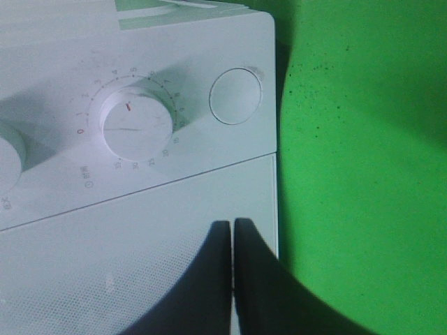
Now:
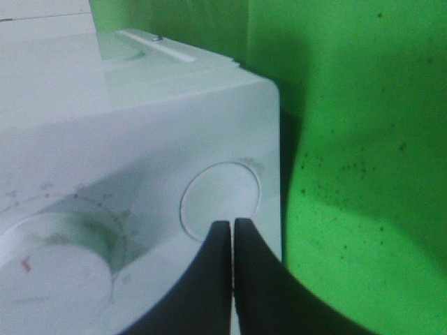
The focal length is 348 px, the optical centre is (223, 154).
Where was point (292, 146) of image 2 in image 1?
[284, 64]
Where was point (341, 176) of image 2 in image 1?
[312, 75]
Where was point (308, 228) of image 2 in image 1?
[293, 121]
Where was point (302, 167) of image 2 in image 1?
[290, 75]
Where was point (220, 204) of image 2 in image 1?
[235, 97]
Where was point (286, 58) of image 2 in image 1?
[280, 2]
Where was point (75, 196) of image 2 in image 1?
[149, 78]
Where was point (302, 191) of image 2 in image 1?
[290, 92]
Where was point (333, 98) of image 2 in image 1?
[307, 23]
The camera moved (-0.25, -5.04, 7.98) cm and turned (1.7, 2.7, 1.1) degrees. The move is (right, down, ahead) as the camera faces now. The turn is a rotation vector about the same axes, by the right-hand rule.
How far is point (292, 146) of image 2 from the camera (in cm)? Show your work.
Same point in image 1: (284, 64)
Lens distortion: small
Without the rotation = (284, 64) rotated by (-1.7, -2.7, -1.1) degrees = (265, 75)
Shift in y = 75 - 146 = -71 px
Pixels from centre = 75 - 154 = -79 px
Depth = (focal length * move down - pixels from centre * move ahead) / shift = (348 * (-5.04) - (-79) * 7.98) / (-71) = (-1753.92 - (-630.42)) / (-71) = -1123.5 / (-71) = 15.8 cm
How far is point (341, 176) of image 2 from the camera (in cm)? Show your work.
Same point in image 1: (312, 75)
Lens distortion: small
Without the rotation = (312, 75) rotated by (-1.7, -2.7, -1.1) degrees = (293, 85)
Shift in y = 85 - 176 = -91 px
Pixels from centre = 85 - 154 = -69 px
Depth = (focal length * move down - pixels from centre * move ahead) / shift = (348 * (-5.04) - (-69) * 7.98) / (-91) = (-1753.92 - (-550.62)) / (-91) = -1203.3 / (-91) = 13.2 cm
